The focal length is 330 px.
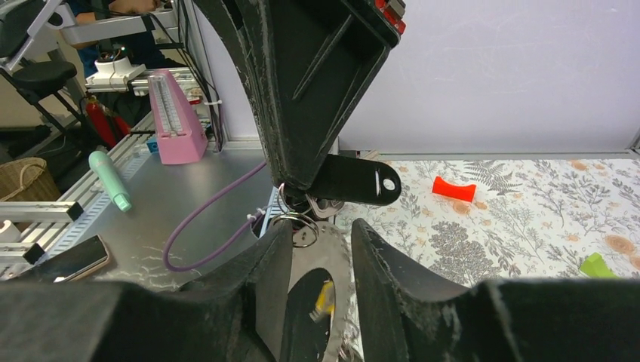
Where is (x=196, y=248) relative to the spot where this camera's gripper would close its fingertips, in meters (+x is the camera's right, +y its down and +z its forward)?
(-0.216, 0.091, 0.408)

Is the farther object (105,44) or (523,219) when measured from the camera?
(105,44)

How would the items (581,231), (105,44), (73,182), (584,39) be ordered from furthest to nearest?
(73,182)
(105,44)
(584,39)
(581,231)

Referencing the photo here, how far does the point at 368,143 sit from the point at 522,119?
36.5 cm

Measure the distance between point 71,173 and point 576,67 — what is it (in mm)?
2679

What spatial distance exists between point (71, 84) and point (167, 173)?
195.4cm

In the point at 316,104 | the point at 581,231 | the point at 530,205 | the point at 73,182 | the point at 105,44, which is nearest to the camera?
the point at 316,104

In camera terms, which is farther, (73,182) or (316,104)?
(73,182)

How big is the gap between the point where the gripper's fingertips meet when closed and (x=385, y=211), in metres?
0.473

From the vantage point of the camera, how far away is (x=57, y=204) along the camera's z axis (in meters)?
0.635

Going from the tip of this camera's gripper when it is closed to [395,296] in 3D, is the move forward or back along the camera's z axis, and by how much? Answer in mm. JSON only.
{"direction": "back", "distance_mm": 85}

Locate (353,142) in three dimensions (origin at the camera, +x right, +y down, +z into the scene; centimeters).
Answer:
(7.8, -10.7, 83.8)

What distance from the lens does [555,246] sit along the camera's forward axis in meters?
0.521

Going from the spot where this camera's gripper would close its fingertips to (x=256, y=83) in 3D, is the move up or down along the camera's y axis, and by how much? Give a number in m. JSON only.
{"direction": "up", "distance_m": 0.062}

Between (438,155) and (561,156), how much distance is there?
26.4cm

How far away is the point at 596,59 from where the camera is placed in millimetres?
669

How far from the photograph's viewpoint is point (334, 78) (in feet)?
0.492

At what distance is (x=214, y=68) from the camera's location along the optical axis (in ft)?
2.396

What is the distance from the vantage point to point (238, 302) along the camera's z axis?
6.1 centimetres

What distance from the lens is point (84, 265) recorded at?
0.520 metres

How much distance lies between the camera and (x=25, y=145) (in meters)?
2.069

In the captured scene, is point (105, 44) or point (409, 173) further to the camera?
point (105, 44)

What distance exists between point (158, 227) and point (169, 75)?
0.325m

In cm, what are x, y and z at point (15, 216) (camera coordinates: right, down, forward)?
(-60.4, 6.3, 63.4)

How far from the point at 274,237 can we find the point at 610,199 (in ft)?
2.407

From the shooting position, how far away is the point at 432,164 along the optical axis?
2.348ft

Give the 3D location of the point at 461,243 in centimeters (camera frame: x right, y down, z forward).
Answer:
(22.8, 9.7, 53.7)
